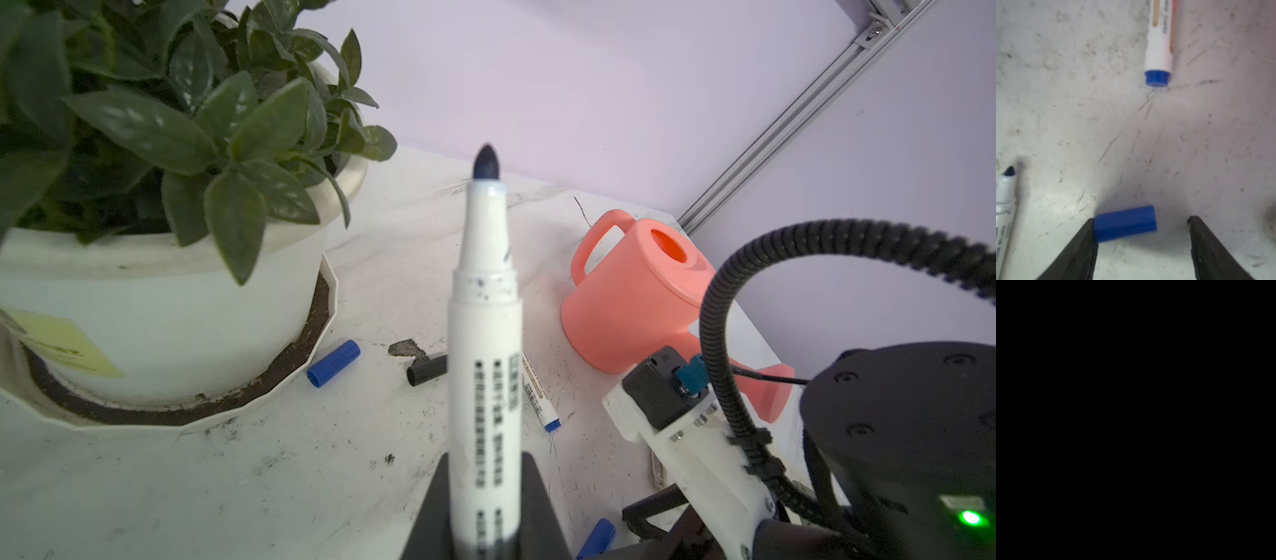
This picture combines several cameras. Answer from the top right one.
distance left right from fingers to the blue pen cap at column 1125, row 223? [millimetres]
left 8 millimeters
